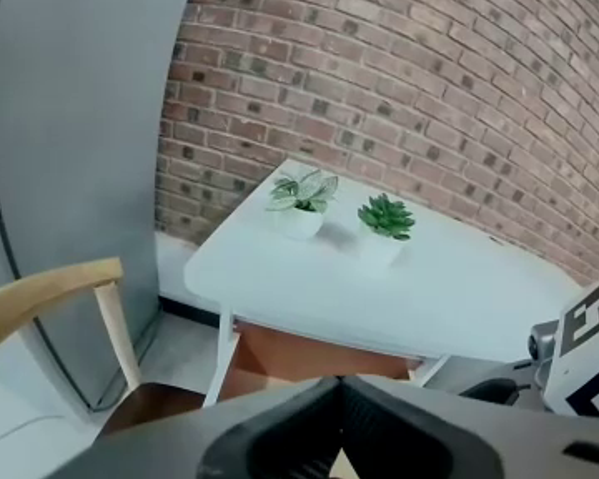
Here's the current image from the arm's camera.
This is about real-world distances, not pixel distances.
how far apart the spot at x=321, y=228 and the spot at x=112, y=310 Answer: 312 mm
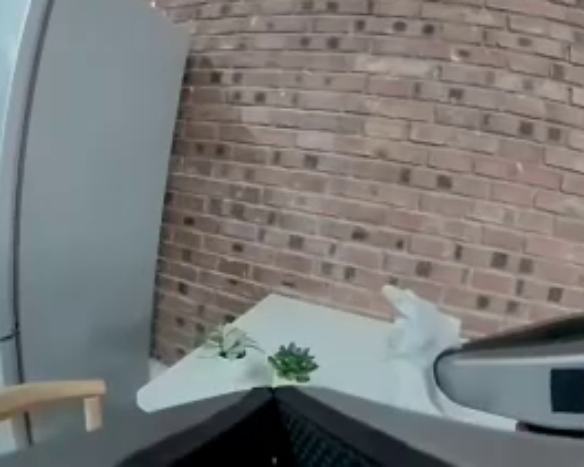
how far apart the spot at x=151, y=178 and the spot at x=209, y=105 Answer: 308 mm
